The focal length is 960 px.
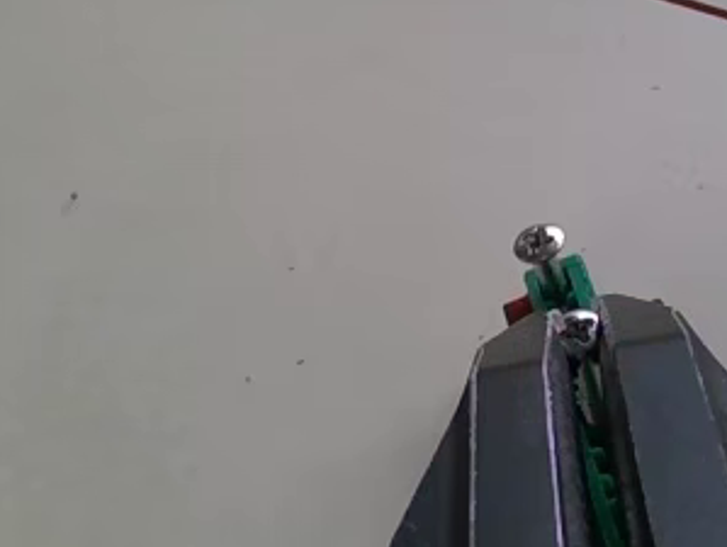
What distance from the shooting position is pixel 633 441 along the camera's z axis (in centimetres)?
6.8

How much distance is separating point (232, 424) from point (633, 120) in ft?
0.243

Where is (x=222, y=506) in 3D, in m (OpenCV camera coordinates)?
(-0.018, 0.030, 0.125)

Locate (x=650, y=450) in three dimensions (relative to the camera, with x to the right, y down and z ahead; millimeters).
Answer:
(21, 13, 67)

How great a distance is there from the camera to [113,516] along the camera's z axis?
13.1 centimetres

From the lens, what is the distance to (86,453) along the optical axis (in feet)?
0.461

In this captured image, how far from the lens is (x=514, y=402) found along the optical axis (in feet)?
0.248

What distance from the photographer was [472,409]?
77mm

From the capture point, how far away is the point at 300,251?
150mm

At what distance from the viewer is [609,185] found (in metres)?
0.135

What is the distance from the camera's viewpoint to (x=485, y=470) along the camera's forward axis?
70mm

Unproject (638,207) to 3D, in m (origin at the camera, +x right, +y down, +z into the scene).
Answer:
(0.039, -0.009, 0.130)

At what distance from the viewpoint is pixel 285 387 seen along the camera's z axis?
0.440 ft
